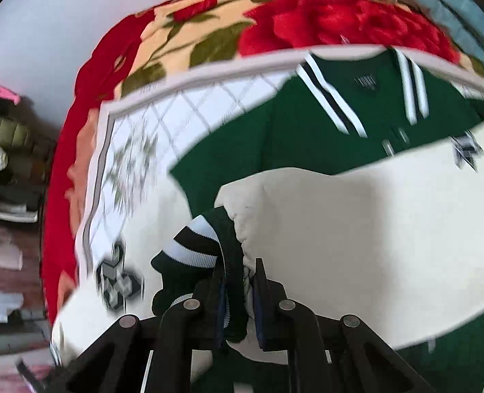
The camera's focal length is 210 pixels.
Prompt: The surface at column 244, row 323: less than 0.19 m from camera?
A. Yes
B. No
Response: A. Yes

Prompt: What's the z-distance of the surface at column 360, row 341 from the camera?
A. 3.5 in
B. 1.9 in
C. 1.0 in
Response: B. 1.9 in

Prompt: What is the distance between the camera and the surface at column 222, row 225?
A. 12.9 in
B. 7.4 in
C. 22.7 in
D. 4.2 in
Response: D. 4.2 in

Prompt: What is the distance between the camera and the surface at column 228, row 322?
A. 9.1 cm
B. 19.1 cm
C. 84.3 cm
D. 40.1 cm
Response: A. 9.1 cm

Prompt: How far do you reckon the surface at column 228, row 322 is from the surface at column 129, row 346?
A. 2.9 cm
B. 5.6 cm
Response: B. 5.6 cm

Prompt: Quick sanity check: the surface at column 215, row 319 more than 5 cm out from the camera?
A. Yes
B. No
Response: A. Yes

